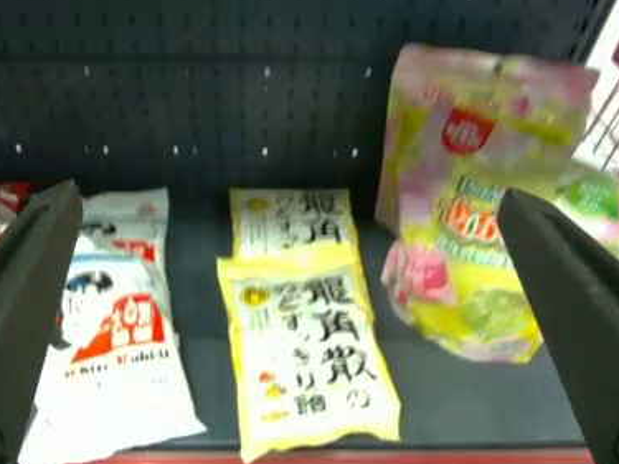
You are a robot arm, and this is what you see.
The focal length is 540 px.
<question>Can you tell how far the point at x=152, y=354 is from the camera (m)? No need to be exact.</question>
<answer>0.41</answer>
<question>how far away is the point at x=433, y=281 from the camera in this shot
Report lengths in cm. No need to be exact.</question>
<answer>46</answer>
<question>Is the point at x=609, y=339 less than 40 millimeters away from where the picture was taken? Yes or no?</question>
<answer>no</answer>
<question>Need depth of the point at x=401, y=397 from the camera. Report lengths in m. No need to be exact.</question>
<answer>0.46</answer>
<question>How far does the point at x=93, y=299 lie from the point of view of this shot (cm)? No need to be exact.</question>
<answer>42</answer>
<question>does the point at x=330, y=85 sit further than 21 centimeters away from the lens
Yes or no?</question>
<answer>yes</answer>
